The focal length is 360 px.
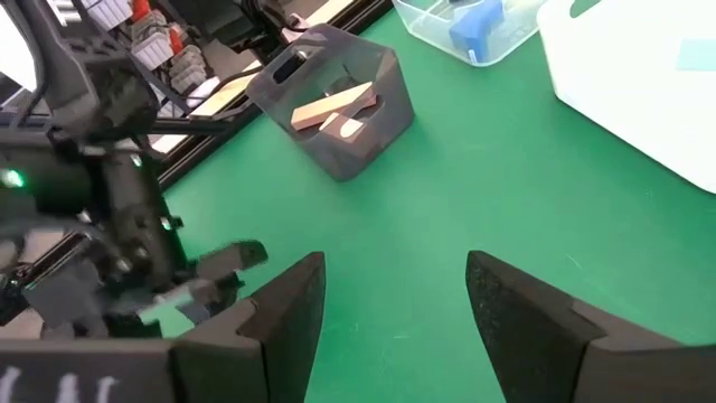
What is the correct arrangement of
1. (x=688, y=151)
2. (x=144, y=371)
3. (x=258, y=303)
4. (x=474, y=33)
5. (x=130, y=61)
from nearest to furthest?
(x=144, y=371)
(x=258, y=303)
(x=688, y=151)
(x=130, y=61)
(x=474, y=33)

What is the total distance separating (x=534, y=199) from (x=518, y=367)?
0.834ft

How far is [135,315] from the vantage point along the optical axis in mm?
298

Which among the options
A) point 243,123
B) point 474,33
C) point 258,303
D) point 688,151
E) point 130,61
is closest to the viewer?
point 258,303

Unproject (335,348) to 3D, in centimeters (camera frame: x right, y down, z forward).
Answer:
(-2.2, 12.8, 31.7)

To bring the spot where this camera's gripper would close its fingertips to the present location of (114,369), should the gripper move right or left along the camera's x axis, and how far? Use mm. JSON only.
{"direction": "left", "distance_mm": 35}

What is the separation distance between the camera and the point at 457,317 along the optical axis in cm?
28.2

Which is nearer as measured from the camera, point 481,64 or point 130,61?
point 130,61

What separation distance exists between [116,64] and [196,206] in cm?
27.2

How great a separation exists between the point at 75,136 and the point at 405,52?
1.277 feet

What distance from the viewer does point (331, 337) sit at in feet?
1.064

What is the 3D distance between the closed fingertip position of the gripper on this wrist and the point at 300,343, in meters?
0.041

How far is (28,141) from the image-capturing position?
0.831ft

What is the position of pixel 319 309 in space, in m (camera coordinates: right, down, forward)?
(-0.011, 0.028, 0.094)

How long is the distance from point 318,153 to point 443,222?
143mm

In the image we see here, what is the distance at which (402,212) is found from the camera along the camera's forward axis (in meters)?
0.360

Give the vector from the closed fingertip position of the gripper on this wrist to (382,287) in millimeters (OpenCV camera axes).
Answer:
(9, 57, 217)

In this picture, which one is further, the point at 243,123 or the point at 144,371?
the point at 243,123

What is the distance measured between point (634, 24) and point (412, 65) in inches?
9.35

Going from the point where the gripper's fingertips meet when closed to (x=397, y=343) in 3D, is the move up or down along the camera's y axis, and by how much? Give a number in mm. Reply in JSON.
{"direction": "down", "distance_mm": 95}

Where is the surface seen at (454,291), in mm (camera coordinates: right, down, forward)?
(77, 72, 293)

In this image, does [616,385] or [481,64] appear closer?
[616,385]

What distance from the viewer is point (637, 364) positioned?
0.047 meters

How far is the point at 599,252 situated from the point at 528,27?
26.4 centimetres

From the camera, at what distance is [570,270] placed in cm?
26.1

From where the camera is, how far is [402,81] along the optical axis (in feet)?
1.220

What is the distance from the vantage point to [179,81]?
2712mm
